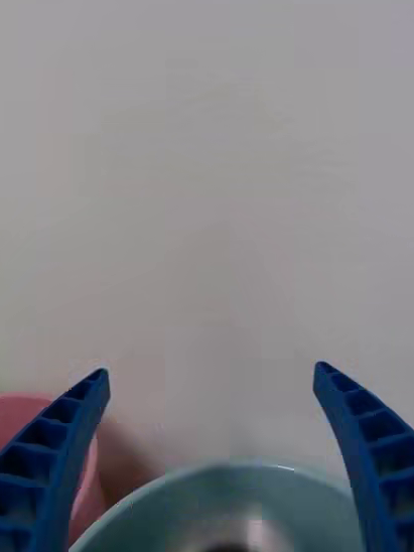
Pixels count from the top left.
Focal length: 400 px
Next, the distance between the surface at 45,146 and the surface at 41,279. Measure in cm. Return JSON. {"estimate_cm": 8.8}
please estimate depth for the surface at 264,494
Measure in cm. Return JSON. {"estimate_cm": 20.7}
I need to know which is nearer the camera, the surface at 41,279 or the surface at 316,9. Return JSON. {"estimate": "surface at 316,9"}
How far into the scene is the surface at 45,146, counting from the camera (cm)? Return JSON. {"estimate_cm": 22.1}
